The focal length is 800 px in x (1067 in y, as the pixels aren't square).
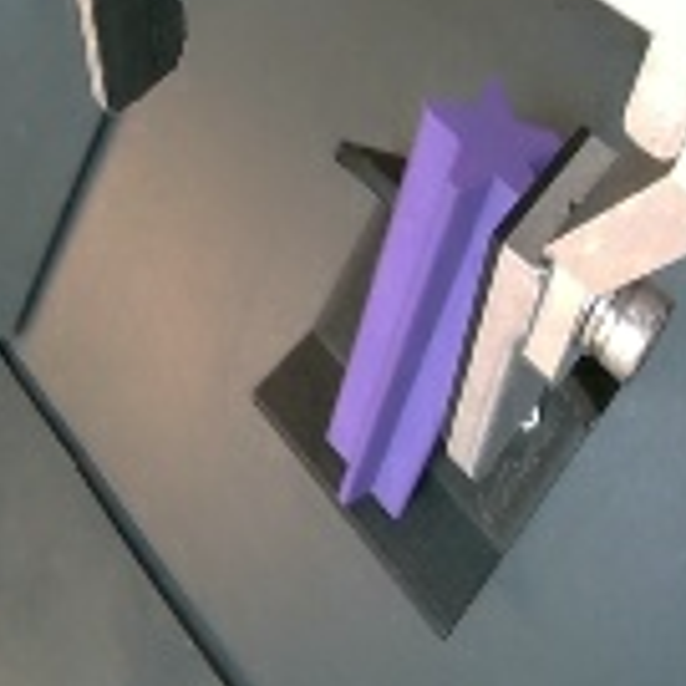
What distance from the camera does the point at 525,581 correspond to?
1.190 feet

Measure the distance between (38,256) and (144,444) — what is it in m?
0.108

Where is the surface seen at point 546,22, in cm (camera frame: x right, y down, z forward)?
(8.4, -10.0, 34.4)

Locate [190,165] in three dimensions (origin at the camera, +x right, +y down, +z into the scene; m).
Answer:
(-0.082, -0.071, 0.419)

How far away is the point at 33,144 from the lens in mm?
431

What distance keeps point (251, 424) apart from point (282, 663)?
97 millimetres

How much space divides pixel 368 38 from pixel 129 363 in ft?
0.623

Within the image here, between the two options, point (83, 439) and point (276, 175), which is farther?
point (83, 439)

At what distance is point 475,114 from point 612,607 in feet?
0.604

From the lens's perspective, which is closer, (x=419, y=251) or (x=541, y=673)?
(x=419, y=251)

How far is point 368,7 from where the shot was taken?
1.229 feet

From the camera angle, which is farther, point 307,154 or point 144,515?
point 144,515

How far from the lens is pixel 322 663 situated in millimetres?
408

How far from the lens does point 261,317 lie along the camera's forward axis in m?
0.409

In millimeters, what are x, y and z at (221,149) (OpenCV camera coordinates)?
(-64, -76, 412)

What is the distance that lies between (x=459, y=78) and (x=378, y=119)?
4.0cm

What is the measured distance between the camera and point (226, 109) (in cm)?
40.8

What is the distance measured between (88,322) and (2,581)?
122 millimetres

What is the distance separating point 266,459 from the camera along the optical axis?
0.413m

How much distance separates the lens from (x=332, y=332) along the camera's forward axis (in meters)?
0.385

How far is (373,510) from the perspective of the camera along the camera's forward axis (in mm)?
357

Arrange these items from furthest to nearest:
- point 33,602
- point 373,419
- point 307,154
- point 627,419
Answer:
point 33,602
point 307,154
point 627,419
point 373,419

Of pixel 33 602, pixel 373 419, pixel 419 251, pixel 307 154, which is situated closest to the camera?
pixel 419 251
